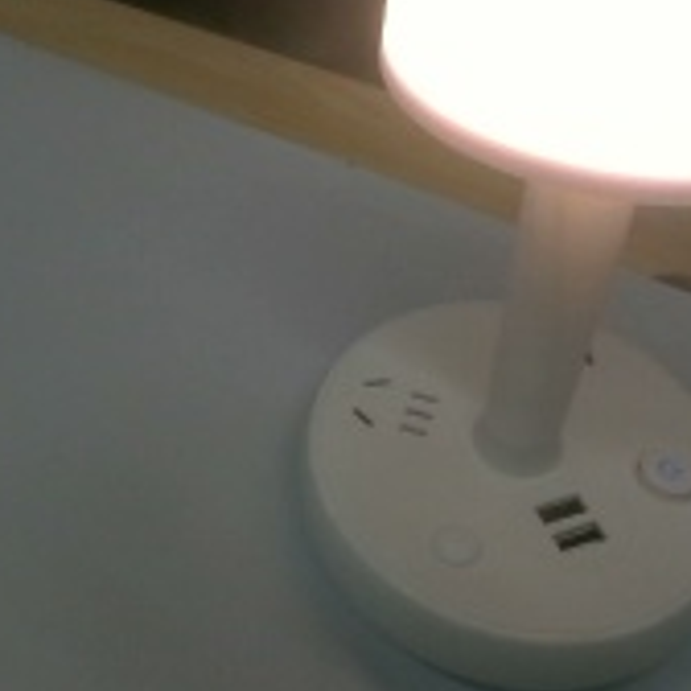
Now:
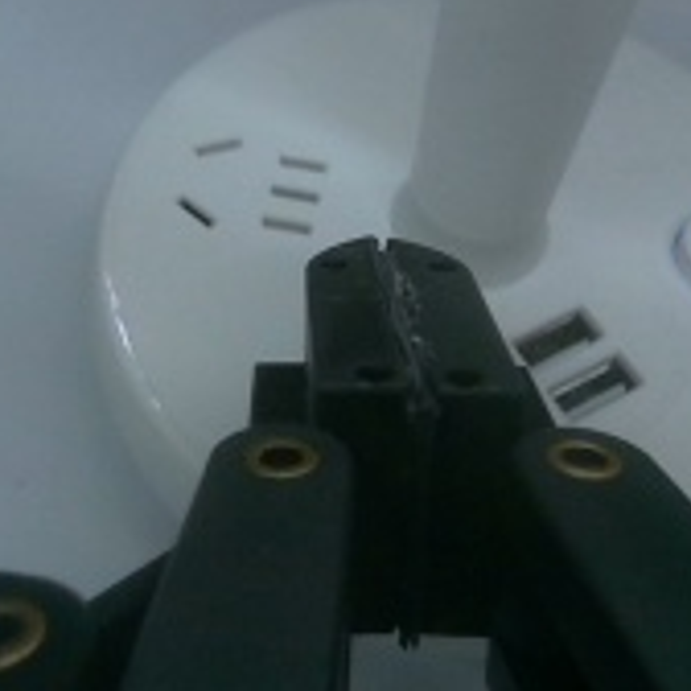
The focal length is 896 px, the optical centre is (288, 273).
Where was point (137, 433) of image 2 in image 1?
[323, 533]
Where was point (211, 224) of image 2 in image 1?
[371, 425]
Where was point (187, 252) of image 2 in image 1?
[357, 440]
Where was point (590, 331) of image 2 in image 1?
[581, 507]
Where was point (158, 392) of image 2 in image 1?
[338, 510]
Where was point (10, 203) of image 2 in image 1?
[243, 403]
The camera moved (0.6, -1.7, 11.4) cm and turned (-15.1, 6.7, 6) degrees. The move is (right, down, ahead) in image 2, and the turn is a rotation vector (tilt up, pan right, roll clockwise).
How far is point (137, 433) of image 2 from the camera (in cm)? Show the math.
Same point in image 1: (323, 533)
Lens distortion: small
Corrected for the turn = (323, 533) rotated by (15.1, -6.7, -6) degrees = (232, 291)
Parallax in y = 291 - 433 = -142 px
Pixels from centre = 291 - 273 = 18 px
Depth = (focal length × move down - pixels from centre × move ahead) / parallax = (896 × (-1.7) - 18 × 11.4) / (-142) = (-1523.2 - 205.2) / (-142) = -1728.4 / (-142) = 12.2 cm
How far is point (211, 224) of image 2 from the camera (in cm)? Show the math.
Same point in image 1: (371, 425)
Lens distortion: small
Corrected for the turn = (371, 425) rotated by (15.1, -6.7, -6) degrees = (268, 183)
Parallax in x = 268 - 211 = 57 px
Pixels from centre = 268 - 288 = -20 px
Depth = (focal length × move right - pixels from centre × move ahead) / parallax = (896 × 0.6 - (-20) × 11.4) / 57 = (537.6 - (-228)) / 57 = 765.6 / 57 = 13.4 cm
